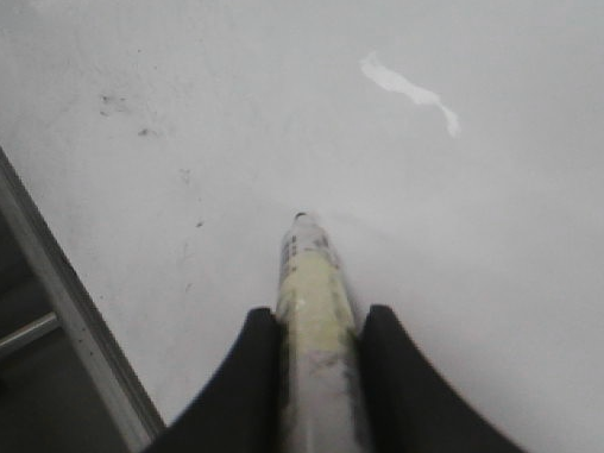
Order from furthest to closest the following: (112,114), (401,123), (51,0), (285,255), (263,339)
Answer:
(51,0) > (112,114) > (401,123) > (285,255) > (263,339)

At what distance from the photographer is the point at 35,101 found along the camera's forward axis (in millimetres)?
297

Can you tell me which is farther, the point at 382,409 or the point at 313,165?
the point at 313,165

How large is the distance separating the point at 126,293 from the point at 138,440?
0.186 feet

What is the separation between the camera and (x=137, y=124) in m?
0.25

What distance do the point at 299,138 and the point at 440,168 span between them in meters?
0.05

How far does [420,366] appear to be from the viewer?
3.55 inches

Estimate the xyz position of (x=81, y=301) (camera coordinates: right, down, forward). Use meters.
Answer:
(-0.096, 0.032, 0.261)

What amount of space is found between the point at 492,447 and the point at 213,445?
0.108 ft

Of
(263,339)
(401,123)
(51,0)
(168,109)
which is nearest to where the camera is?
(263,339)

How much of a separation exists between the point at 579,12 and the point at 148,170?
0.554ft

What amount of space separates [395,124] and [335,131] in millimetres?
21

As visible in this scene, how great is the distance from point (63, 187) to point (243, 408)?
22.5 cm

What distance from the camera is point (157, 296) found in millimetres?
234

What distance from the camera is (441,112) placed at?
0.17 metres

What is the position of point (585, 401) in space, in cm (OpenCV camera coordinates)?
(6.8, 4.2, 14.0)

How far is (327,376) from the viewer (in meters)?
0.08

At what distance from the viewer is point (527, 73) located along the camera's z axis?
151 millimetres

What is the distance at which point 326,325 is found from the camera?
9.1cm

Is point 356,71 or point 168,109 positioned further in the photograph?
point 168,109

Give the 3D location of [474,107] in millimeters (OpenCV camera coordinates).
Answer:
(48, -33, 159)

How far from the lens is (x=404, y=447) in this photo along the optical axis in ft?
0.23

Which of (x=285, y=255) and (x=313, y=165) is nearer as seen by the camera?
(x=285, y=255)
